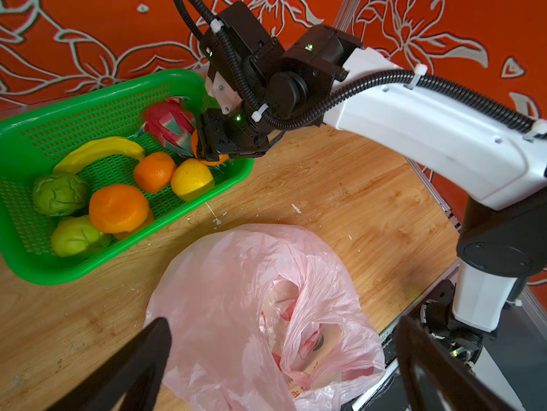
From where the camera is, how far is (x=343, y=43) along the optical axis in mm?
214

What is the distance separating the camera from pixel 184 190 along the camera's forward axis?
0.421 meters

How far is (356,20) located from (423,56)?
25.4 cm

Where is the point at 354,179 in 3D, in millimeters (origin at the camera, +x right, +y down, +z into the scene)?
(209, -64, 585)

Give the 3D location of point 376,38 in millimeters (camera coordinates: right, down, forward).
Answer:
(313, -470, 667)

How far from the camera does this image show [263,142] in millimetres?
341

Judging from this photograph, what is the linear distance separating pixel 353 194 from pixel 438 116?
396mm

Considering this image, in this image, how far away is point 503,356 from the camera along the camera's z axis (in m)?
0.511

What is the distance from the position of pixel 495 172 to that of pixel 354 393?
12.64 inches

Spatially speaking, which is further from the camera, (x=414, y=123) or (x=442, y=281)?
(x=442, y=281)

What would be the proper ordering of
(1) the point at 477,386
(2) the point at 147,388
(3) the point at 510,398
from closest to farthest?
1. (1) the point at 477,386
2. (2) the point at 147,388
3. (3) the point at 510,398

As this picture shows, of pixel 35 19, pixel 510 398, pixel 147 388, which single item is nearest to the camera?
pixel 147 388

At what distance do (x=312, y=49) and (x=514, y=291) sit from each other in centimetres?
37.9

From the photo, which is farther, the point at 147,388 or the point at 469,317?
the point at 469,317

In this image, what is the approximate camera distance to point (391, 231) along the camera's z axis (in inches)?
21.95

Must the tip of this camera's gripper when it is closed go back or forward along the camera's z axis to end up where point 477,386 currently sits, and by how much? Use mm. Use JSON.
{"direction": "back", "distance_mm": 34}

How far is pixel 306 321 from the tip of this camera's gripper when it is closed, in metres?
0.331

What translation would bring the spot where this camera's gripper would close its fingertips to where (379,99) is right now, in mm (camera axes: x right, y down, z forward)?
(89, -133, 96)

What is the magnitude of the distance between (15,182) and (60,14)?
0.282m

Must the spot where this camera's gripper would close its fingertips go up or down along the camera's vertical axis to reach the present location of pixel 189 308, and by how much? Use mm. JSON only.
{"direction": "down", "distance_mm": 83}

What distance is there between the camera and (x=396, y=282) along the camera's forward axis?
1.693 ft

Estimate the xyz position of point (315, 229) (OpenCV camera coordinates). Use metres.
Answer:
(0.097, 0.050, 0.519)

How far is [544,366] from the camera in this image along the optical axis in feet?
1.716

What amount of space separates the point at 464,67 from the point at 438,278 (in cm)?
47.0

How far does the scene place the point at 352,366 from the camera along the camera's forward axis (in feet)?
1.174

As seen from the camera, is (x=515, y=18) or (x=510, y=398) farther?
(x=510, y=398)

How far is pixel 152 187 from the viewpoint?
42.3cm
